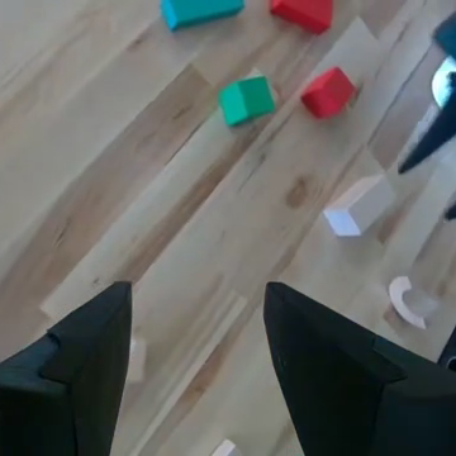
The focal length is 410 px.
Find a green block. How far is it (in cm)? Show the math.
Position in the image: (247, 101)
Opposite edges: (222, 108), (270, 91)
Apparent span = √((270 − 222)² + (108 − 91)²) = 51 px
Actual span ≈ 4.1 cm
Depth = focal length × actual span / apparent span = 410 × 4.1 / 51 = 33.0 cm
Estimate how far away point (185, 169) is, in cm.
34.5
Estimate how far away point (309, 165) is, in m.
0.392
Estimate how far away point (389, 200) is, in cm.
39.3
